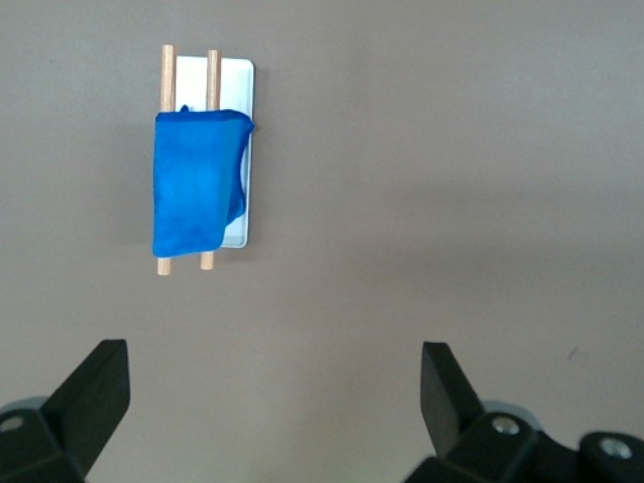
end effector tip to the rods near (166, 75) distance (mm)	402
